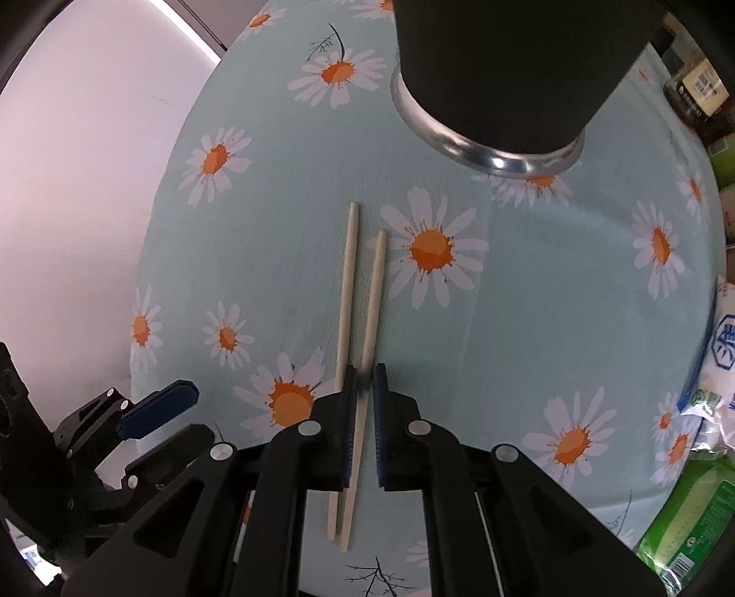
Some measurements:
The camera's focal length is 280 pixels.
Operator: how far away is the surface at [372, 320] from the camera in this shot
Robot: ~5.1 inches
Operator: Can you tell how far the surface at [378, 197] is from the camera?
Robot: ~5.1 inches
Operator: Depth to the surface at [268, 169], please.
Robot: ~5.6 inches
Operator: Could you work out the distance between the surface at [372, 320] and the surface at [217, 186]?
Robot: ~5.0 inches
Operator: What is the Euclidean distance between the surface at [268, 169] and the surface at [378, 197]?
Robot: ~2.7 inches
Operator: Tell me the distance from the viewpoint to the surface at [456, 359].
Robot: ~4.8 inches
